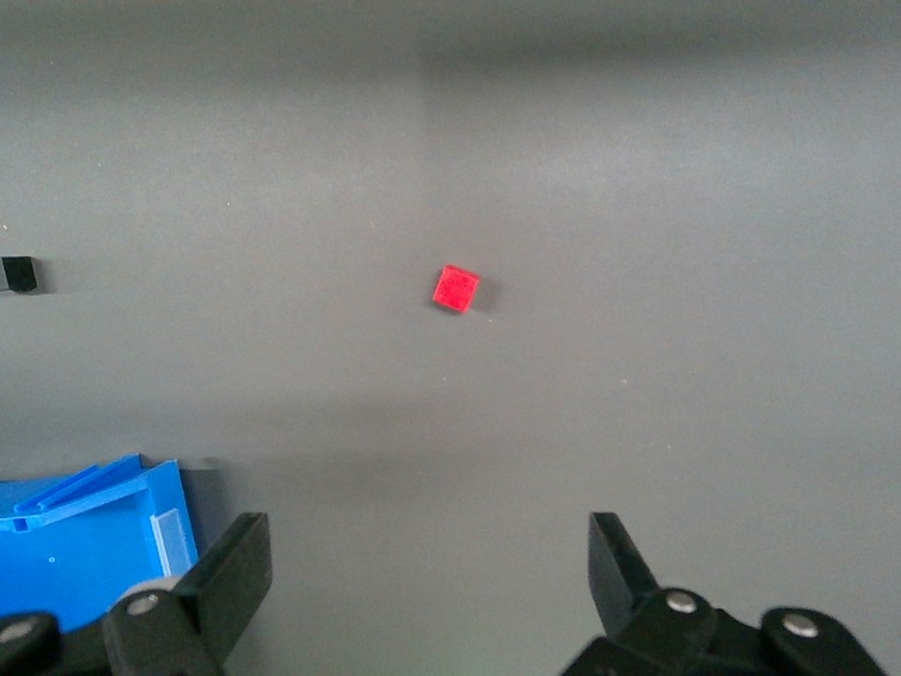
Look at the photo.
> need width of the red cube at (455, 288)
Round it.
4 cm.
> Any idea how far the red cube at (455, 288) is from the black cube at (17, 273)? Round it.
48 cm.
